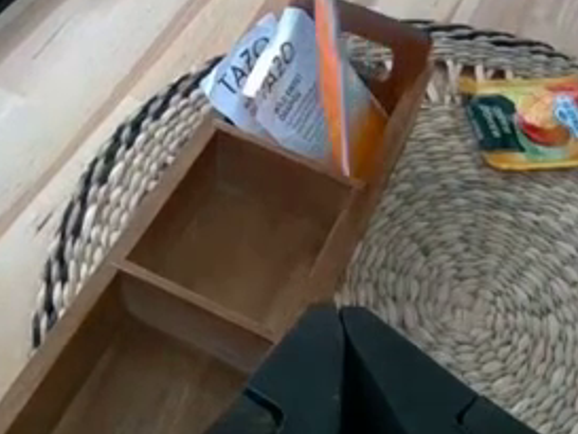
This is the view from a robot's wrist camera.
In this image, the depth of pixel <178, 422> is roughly 26 cm.
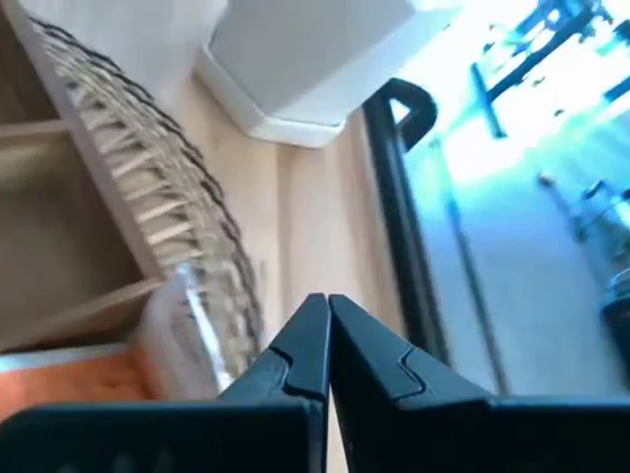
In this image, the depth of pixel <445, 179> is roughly 224 cm.
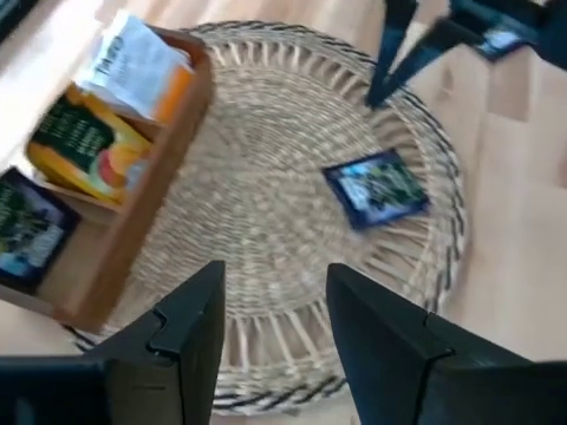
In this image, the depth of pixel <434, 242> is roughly 32 cm.
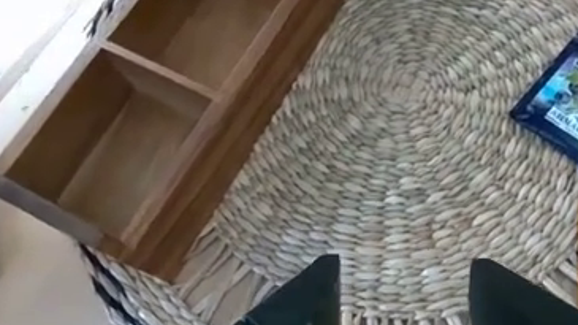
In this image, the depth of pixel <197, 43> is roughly 30 cm.
